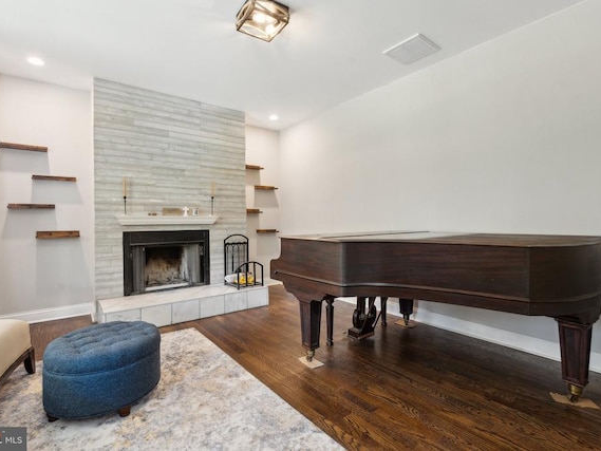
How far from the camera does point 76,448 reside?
153 cm

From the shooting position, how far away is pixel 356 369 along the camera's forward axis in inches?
95.2

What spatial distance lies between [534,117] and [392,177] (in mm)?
1473

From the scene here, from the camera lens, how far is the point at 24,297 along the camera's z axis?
348 centimetres

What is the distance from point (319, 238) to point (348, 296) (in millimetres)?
470

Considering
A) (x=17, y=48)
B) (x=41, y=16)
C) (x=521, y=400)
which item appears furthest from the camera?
(x=17, y=48)

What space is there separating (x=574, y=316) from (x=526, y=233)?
100 cm

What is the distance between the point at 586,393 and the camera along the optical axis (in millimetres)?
2099

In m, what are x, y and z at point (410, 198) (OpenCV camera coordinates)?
(1.28, -0.32, 3.64)

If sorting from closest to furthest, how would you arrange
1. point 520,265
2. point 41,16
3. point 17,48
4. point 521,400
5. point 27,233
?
point 520,265 < point 521,400 < point 41,16 < point 17,48 < point 27,233

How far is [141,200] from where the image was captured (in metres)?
3.86

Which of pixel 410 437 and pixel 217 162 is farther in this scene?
pixel 217 162

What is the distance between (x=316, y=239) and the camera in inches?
85.5

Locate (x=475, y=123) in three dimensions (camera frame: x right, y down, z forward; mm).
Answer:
(1702, -996, 3049)

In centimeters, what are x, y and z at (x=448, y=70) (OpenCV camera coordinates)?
(153, -161, 325)

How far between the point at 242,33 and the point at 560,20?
2603 mm

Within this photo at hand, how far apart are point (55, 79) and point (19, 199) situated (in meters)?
1.46

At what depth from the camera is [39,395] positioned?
2.00 metres

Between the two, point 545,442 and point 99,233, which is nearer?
point 545,442

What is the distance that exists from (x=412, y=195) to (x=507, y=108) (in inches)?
47.4

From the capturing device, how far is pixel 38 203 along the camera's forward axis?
11.6 ft

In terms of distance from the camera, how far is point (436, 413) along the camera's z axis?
73.6 inches
